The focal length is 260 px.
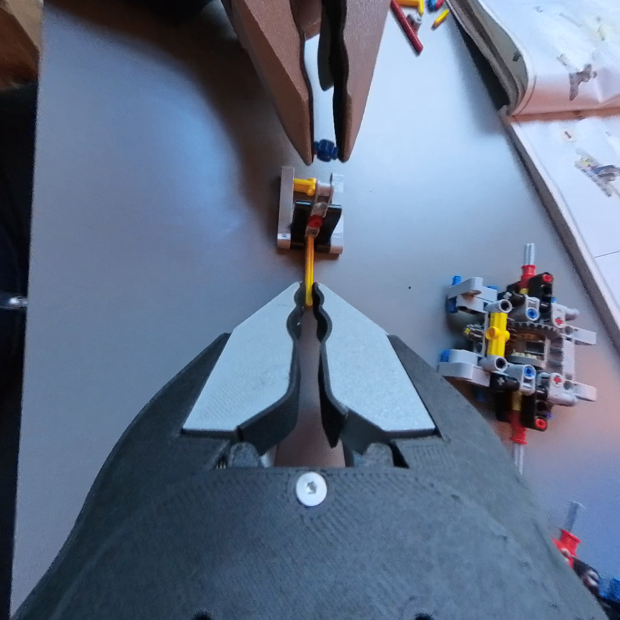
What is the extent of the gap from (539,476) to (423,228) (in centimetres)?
16.3

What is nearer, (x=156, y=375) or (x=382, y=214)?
(x=156, y=375)

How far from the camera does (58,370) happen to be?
12.5 cm

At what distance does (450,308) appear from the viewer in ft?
0.53

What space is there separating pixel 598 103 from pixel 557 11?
99mm

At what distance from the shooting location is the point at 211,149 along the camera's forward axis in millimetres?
166

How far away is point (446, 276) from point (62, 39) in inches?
11.48

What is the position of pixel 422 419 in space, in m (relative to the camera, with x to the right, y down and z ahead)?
(0.029, 0.028, 0.067)

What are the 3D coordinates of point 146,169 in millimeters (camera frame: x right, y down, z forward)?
(-98, -84, 156)

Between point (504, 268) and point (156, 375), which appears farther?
point (504, 268)

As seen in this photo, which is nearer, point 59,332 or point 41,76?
point 59,332

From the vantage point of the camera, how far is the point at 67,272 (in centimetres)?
13.5

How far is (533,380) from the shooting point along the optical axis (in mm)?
135

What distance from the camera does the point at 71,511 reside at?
0.370 feet

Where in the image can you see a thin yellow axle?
[309,268]

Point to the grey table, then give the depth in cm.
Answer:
(134, 201), 15.0 cm

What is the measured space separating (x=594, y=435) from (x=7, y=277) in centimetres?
43.3

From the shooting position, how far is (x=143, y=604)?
3.7 centimetres

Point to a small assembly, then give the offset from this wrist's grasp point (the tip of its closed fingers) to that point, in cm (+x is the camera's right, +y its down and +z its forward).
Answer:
(310, 218), offset (0.1, -3.3, -1.9)

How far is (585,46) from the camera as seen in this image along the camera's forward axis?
219 mm
